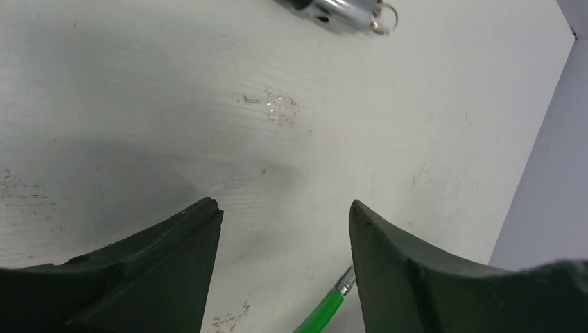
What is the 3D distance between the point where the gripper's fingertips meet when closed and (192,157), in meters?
0.050

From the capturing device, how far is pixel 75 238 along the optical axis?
0.129 metres

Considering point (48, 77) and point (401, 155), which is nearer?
point (48, 77)

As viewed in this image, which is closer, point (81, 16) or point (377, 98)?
point (81, 16)

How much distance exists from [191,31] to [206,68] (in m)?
0.017

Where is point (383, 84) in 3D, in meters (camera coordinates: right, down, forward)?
(0.066, -0.063, 0.219)

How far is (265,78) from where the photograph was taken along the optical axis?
0.161 metres

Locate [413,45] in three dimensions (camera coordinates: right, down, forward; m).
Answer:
(0.092, -0.095, 0.227)

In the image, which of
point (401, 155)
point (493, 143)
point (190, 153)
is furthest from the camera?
point (493, 143)

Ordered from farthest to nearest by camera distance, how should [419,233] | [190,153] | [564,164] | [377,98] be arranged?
[564,164] → [419,233] → [377,98] → [190,153]

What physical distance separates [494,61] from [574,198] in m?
0.346

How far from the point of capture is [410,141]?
0.261 m

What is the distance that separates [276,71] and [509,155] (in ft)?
1.367

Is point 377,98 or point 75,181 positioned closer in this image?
point 75,181

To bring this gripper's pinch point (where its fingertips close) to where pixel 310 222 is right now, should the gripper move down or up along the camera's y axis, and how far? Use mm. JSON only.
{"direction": "down", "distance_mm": 20}

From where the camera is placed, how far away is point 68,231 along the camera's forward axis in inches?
4.97

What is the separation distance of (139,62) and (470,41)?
28.2 cm

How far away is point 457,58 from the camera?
0.268 m

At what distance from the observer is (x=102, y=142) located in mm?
124

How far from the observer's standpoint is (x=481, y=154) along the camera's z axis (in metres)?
0.364

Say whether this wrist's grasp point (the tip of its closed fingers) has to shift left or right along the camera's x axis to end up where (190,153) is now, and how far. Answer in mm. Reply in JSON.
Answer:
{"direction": "left", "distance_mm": 45}

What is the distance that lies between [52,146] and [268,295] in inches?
6.17

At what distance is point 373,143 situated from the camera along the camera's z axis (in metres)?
0.232

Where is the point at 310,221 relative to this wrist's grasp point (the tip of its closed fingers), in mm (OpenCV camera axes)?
(18, 20, 66)

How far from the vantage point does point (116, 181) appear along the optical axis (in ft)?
0.432

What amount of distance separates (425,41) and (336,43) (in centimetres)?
9.6

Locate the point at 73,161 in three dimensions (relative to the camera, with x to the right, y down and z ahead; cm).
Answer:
(-8.9, -0.4, 12.0)
